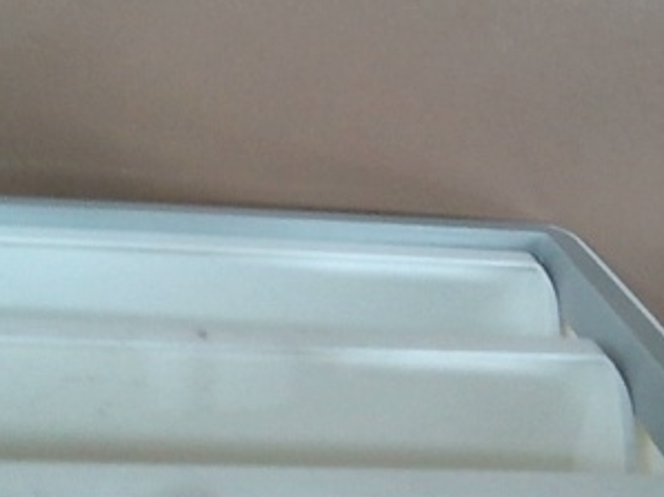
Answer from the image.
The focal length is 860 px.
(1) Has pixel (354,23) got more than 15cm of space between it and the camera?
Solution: yes
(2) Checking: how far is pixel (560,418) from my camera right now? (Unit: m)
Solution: 0.255m
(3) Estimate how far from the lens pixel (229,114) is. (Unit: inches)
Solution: 12.3in
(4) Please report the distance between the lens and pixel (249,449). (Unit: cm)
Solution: 25.2cm
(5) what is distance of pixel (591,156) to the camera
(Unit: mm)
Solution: 322mm
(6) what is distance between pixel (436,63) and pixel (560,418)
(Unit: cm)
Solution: 13.2cm
